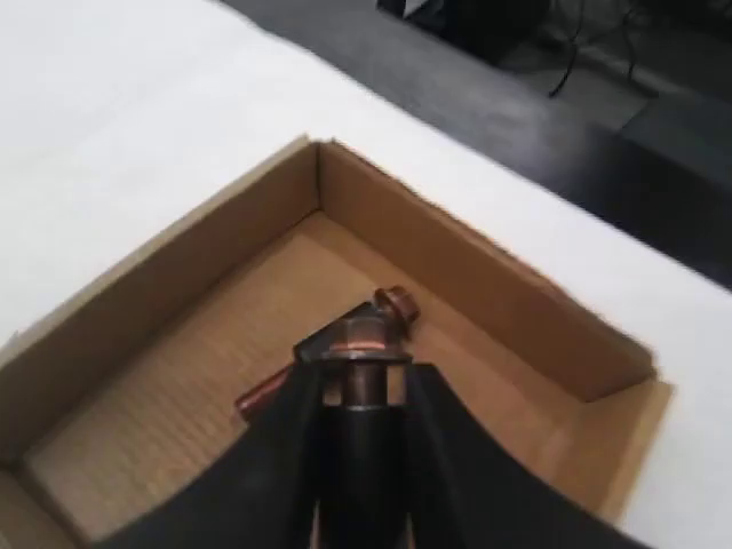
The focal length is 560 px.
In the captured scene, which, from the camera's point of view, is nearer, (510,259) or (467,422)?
(467,422)

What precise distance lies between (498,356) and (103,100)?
0.226 m

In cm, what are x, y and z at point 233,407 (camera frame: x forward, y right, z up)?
(19.6, -4.6, -5.5)

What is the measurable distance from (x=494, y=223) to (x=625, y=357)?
0.097 m

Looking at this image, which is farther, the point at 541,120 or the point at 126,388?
the point at 541,120

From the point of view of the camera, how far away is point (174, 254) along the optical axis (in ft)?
0.639

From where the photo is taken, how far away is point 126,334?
0.638 ft

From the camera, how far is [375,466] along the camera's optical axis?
10.0cm

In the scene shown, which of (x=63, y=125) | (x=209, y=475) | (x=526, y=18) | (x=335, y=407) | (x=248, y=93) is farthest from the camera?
(x=526, y=18)

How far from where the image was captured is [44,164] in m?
0.254

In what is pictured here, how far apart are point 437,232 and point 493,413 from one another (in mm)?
69

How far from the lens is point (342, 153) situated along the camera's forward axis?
226 mm

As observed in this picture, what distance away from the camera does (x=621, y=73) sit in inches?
58.39

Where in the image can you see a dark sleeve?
(360,445)

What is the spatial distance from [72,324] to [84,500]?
0.178ft

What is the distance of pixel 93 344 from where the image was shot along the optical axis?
184 mm

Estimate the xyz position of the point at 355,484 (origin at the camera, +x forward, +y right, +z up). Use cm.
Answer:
(9.9, -0.2, -4.1)

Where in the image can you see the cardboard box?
(459, 268)

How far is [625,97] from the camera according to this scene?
142.7cm
